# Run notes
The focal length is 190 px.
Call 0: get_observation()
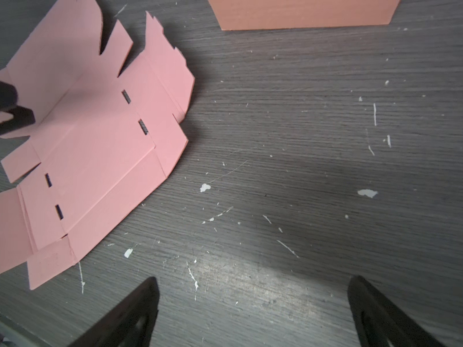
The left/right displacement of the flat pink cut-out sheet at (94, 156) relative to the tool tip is 18 cm left.
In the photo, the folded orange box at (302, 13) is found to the right of the gripper.
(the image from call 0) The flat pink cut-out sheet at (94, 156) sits 23 cm from the camera.
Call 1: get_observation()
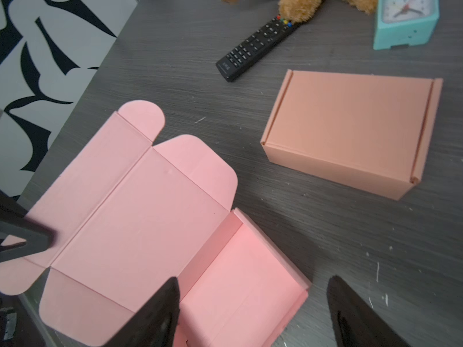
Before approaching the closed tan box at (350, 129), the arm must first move 10 cm right and 4 cm up.
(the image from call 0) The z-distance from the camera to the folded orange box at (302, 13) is 16 cm.
